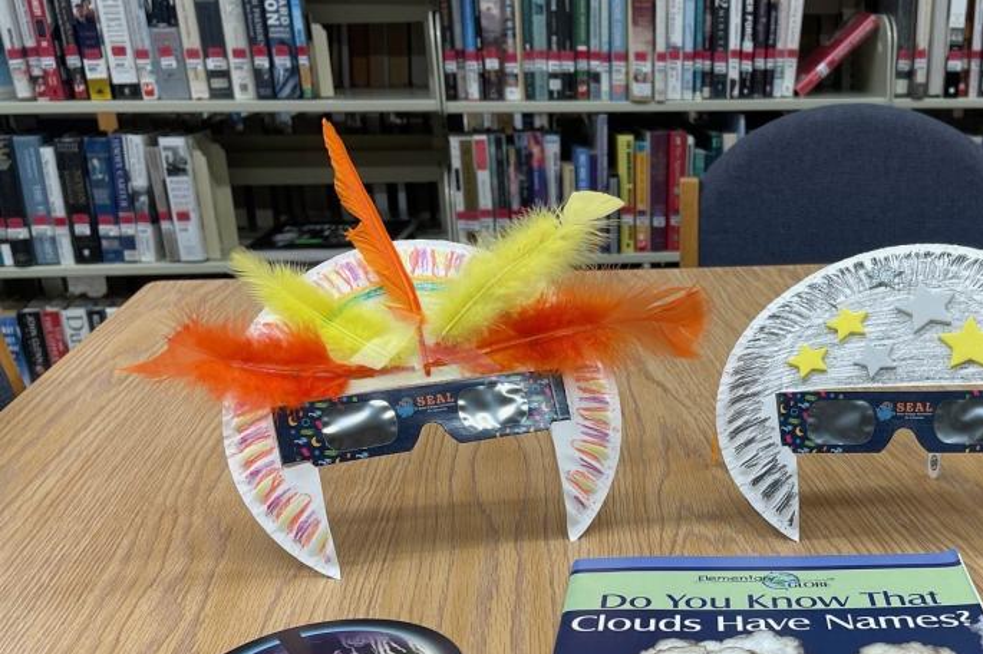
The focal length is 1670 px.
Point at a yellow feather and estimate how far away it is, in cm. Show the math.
Position in the image: (517, 267)
Edges: (426, 333), (613, 197)
Apparent size = √((613 - 426)² + (333 - 197)²) = 231 px
Real size ≈ 12.8 cm
Distance from the camera = focal length · real size / apparent size = 1670 · 12.8 / 231 = 92.5 cm
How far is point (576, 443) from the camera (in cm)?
95.1
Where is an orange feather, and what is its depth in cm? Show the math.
Position in the image: (250, 366)
Edges: (127, 366), (379, 372)
Apparent size = √((379 - 127)² + (372 - 366)²) = 252 px
Real size ≈ 13.6 cm
Distance from the camera = focal length · real size / apparent size = 1670 · 13.6 / 252 = 90.1 cm
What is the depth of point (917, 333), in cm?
93.3
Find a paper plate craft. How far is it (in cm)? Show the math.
Position in the image: (426, 357)
Edges: (134, 370), (702, 306)
Apparent size = √((702 - 134)² + (370 - 306)²) = 572 px
Real size ≈ 31.6 cm
Distance from the camera = focal length · real size / apparent size = 1670 · 31.6 / 572 = 92.3 cm
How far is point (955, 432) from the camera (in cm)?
94.2
